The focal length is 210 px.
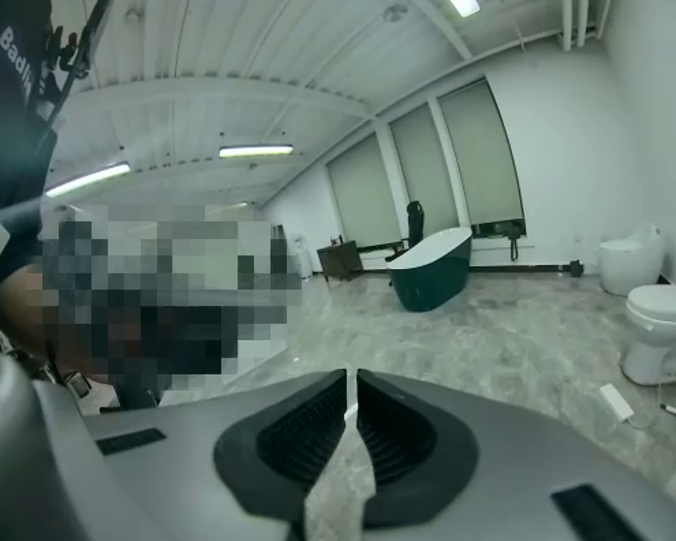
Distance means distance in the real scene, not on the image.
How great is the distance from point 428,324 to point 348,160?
11.415 ft

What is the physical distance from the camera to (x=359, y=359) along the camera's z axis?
1.567 metres

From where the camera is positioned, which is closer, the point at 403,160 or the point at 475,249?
the point at 475,249

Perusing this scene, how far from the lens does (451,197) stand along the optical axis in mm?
2685

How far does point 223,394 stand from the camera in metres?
1.477

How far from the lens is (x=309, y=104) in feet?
7.228

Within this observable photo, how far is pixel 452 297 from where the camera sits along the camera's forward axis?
6.930 ft

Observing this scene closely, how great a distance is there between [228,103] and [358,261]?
3.545 meters

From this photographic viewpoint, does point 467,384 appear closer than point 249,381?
Yes

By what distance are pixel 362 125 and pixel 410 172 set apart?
130.7 cm

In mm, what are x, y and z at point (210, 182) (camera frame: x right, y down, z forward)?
(-2668, -1829, 3721)

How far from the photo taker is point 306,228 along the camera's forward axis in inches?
214.72

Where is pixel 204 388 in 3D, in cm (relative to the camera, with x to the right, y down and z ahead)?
(-126.3, 110.0, 157.8)

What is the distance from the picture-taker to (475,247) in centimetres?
252.5

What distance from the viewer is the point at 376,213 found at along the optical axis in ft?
12.419

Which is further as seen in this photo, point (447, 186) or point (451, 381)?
point (447, 186)

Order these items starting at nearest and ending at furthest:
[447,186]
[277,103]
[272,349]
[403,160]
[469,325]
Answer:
[469,325]
[272,349]
[277,103]
[447,186]
[403,160]

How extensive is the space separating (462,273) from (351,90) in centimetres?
290.5

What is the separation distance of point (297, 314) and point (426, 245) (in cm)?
210.0

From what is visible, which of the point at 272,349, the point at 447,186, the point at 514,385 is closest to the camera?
the point at 514,385

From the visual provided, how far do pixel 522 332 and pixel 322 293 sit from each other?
3.120 meters

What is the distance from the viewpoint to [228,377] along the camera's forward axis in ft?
5.386

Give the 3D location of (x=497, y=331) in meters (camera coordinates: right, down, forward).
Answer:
(1.251, 0.483, 1.309)
